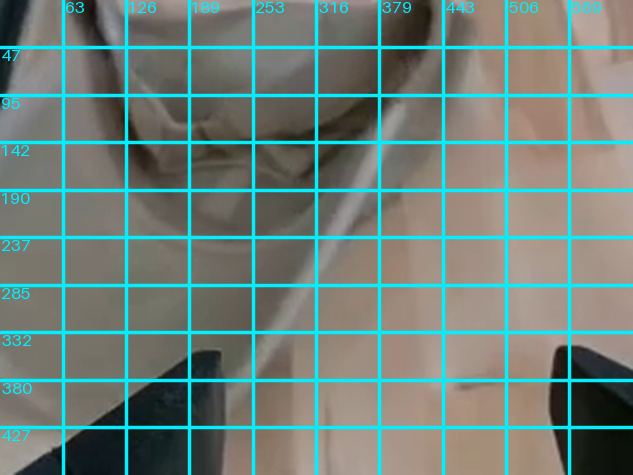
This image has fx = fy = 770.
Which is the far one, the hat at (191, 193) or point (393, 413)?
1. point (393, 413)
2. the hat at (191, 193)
2
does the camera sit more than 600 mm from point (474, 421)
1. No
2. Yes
1
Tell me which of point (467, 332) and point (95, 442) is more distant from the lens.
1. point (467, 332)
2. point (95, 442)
1
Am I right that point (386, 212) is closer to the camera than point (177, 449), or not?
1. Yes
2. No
2
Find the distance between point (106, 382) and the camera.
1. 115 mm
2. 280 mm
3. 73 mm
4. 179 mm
2
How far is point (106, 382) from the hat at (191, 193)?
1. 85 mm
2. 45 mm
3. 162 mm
1
